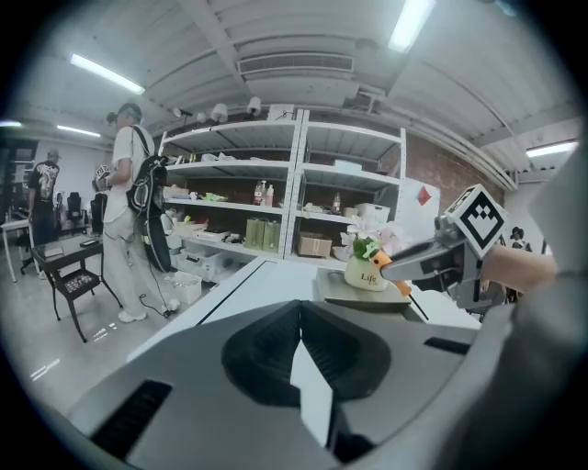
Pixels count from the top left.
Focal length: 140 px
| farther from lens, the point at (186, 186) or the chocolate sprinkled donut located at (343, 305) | chocolate sprinkled donut not visible |
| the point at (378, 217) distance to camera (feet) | 3.6 |
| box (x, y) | (363, 298) |
